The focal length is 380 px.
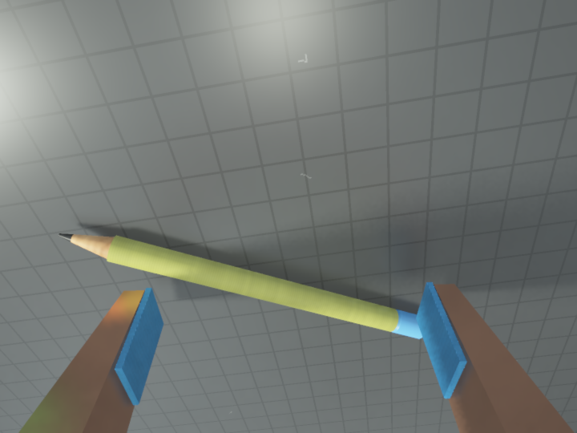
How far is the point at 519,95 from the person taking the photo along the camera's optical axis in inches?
3.55

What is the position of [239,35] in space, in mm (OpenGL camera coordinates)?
(-11, 39, -82)

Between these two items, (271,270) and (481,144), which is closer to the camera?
(481,144)

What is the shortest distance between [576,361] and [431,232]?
9.6 cm

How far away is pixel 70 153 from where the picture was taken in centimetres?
9.6

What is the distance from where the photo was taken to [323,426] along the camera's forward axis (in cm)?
17.4

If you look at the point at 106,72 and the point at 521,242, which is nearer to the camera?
the point at 106,72

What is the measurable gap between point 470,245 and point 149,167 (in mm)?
97

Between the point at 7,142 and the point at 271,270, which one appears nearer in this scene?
the point at 7,142

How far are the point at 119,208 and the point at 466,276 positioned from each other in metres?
0.109

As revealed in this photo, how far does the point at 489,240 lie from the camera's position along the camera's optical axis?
0.114m

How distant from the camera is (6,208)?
0.344 ft

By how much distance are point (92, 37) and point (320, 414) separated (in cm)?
16.4

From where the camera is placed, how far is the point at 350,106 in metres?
0.091

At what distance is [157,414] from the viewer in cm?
16.5

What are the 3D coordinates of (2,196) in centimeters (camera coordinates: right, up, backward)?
(-7.8, 0.5, -10.3)

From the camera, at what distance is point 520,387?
3.22 inches
